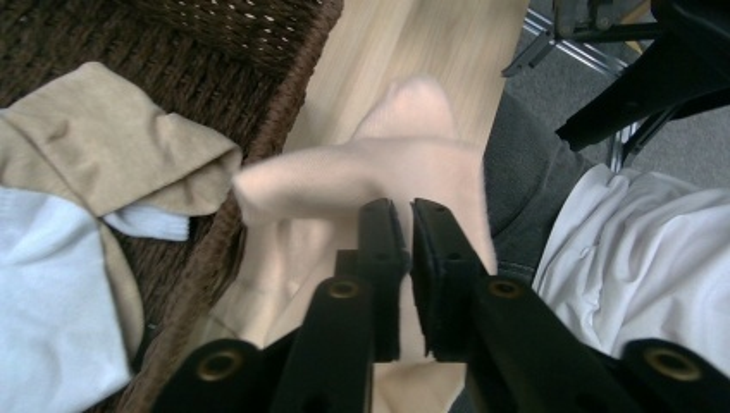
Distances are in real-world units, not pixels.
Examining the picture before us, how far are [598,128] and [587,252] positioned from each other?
21.6 centimetres

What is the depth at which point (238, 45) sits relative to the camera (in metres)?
0.24

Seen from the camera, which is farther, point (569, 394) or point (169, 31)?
point (169, 31)

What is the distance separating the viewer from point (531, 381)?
50mm

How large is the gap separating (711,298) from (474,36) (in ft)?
0.94

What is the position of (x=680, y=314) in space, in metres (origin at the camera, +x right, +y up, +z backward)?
(0.248, -0.084, -0.292)

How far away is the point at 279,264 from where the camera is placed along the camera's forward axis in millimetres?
242

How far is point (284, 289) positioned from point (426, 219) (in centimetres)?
17.1

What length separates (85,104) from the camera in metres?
0.21

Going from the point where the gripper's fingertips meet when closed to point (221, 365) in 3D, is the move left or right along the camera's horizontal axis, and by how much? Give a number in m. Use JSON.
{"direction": "left", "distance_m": 0.032}

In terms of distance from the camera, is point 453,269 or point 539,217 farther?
point 539,217

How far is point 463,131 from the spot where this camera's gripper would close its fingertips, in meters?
0.23

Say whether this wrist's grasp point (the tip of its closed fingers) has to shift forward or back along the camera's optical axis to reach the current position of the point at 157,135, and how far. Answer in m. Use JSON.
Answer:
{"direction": "forward", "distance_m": 0.106}

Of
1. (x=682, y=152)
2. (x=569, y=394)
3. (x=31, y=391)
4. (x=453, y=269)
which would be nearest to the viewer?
(x=569, y=394)

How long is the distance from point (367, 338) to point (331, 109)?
25.1 centimetres

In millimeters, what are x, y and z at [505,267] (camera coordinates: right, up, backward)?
(149, -65, -397)

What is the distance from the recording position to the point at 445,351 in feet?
0.27

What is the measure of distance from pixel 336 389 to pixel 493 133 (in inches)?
15.06

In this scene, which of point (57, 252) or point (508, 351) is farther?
point (57, 252)

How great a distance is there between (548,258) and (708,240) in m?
0.12

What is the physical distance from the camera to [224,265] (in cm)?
24.4

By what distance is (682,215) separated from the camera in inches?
12.63

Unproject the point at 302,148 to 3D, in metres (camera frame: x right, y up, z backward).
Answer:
(-0.047, 0.043, -0.278)

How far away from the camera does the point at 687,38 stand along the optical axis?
0.34 metres

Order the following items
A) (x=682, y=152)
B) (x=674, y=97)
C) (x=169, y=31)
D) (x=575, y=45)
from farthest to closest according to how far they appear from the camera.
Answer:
(x=682, y=152)
(x=575, y=45)
(x=674, y=97)
(x=169, y=31)

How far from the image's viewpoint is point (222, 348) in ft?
0.20

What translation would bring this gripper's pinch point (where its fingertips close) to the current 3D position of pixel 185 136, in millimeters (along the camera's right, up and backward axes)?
(-118, 50, -111)
